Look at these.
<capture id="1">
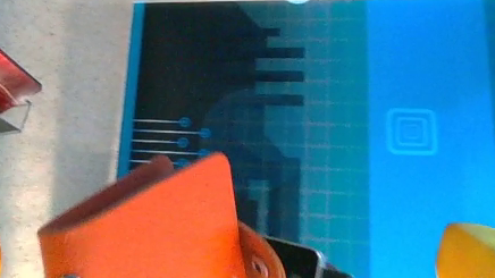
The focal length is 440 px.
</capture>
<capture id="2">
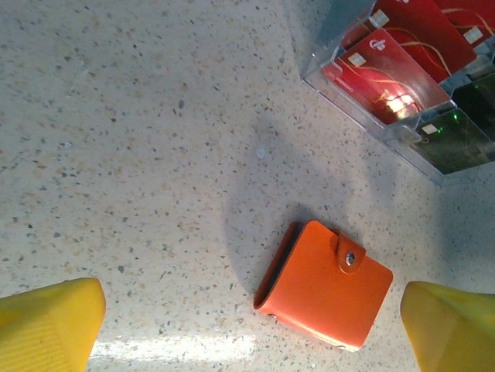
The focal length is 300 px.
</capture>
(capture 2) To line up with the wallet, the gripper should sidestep right.
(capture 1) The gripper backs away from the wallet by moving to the right.
